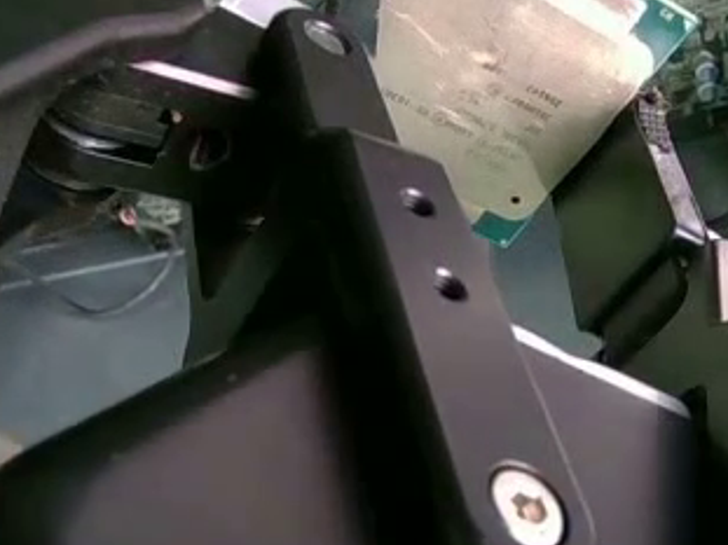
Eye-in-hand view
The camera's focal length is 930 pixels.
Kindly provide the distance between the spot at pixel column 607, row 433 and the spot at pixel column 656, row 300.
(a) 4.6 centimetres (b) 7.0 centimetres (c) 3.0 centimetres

(a) 4.6 centimetres

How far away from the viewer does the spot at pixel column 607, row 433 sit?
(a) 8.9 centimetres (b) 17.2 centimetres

(a) 8.9 centimetres

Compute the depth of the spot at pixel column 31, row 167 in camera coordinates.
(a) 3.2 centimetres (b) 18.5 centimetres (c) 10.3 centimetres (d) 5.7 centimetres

(c) 10.3 centimetres

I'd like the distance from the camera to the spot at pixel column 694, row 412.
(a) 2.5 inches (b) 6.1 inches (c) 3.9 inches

(c) 3.9 inches

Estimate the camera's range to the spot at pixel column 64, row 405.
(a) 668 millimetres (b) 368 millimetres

(b) 368 millimetres

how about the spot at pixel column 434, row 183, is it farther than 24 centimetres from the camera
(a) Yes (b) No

(b) No

